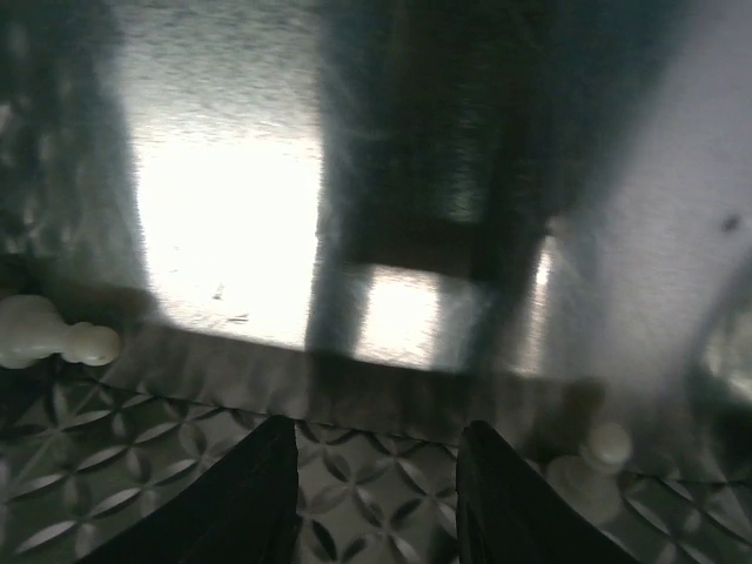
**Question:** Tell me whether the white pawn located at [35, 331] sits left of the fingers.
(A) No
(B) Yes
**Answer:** B

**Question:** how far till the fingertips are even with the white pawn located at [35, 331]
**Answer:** 0.6 in

